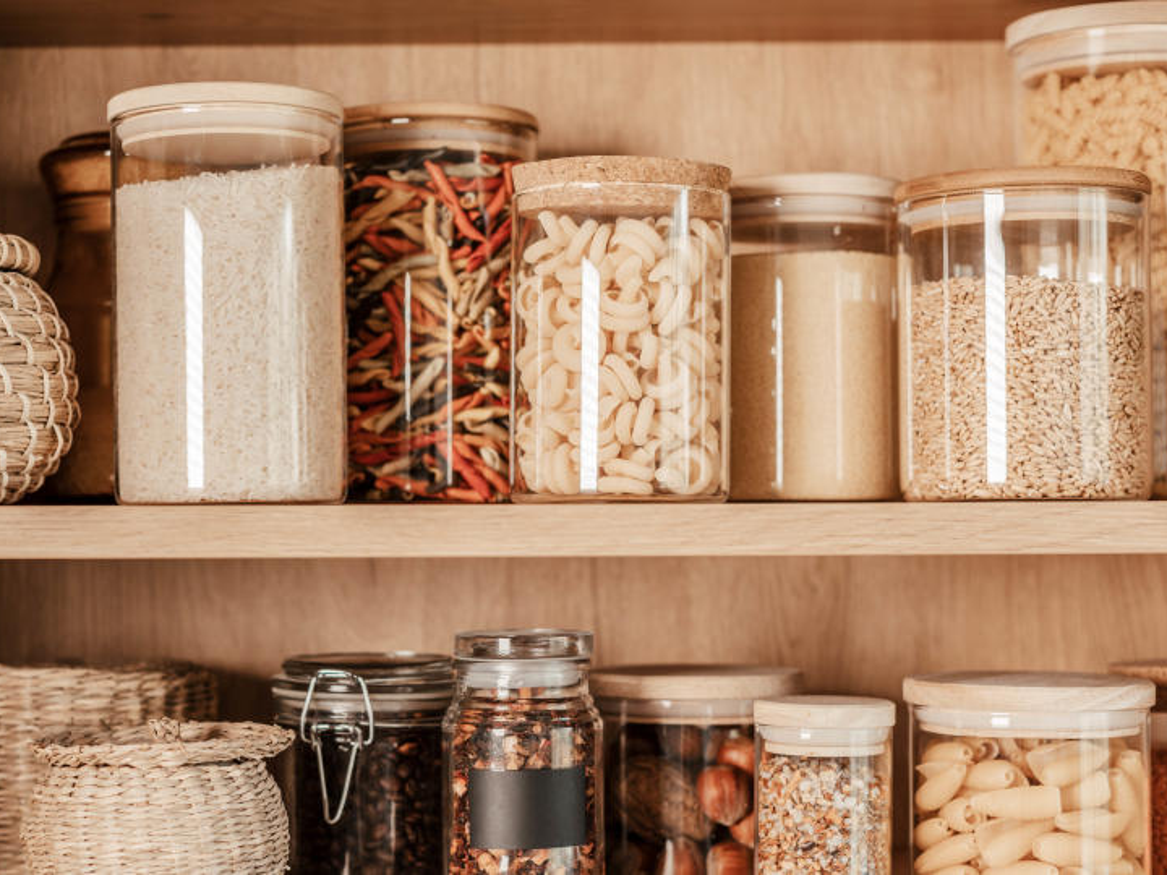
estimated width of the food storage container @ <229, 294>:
9.6 centimetres.
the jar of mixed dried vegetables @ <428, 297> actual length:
17.9 centimetres.
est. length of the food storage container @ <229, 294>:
17.9 centimetres.
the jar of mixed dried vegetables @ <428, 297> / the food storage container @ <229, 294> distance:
10.6 centimetres.
